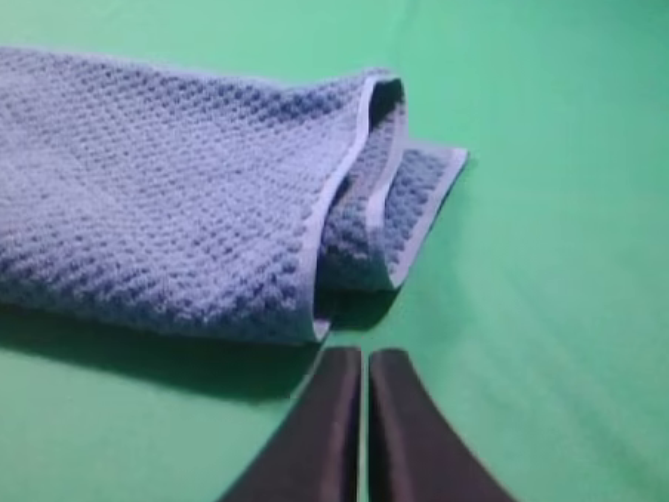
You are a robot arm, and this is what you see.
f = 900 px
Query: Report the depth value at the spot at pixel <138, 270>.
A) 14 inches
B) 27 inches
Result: A
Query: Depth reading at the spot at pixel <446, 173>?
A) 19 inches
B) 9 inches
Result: A
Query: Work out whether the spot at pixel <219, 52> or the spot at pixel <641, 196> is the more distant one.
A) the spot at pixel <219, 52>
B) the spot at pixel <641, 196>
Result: A
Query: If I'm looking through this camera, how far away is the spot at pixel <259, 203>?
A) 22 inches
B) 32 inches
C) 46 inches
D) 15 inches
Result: D
